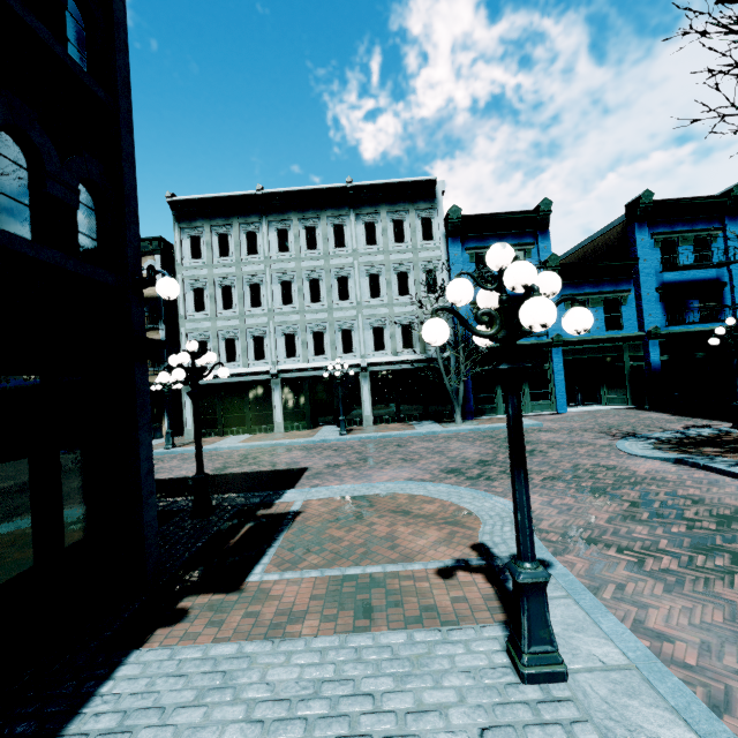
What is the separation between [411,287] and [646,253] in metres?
12.9

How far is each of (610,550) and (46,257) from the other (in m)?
7.97

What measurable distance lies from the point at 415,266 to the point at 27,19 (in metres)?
18.1

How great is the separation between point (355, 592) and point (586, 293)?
2084cm

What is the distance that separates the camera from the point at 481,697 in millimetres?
2938

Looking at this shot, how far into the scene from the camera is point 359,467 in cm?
1154

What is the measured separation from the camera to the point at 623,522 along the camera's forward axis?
6199 millimetres

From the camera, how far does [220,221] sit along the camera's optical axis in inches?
824

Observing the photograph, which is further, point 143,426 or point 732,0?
point 732,0

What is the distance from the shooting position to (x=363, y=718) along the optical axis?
2.83 m

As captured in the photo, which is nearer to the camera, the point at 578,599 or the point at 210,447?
the point at 578,599

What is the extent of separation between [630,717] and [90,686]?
14.7ft

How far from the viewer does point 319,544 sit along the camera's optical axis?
5957 millimetres

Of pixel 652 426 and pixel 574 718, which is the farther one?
pixel 652 426

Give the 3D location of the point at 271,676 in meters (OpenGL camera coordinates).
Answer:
(-0.87, -2.76, -3.31)

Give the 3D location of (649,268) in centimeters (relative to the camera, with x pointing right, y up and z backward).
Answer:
(1530, 550, -2011)

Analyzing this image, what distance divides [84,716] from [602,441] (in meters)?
14.2

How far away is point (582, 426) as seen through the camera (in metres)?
16.0

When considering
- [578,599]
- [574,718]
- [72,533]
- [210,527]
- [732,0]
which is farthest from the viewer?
[732,0]

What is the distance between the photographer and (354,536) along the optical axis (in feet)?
20.2

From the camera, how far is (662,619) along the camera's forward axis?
3.85 m

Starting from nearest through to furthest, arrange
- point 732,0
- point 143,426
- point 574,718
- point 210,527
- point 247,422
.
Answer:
point 574,718, point 143,426, point 210,527, point 732,0, point 247,422

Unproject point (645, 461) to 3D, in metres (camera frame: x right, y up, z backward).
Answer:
(7.30, -2.45, -9.75)
